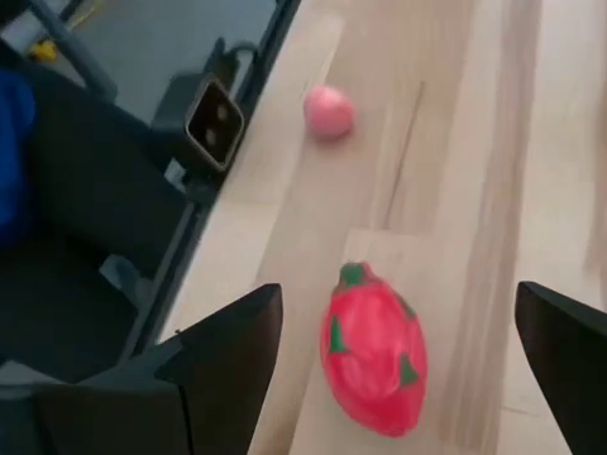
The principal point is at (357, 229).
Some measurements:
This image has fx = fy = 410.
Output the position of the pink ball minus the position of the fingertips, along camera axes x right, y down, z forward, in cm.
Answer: (-2.9, -9.4, 14.0)
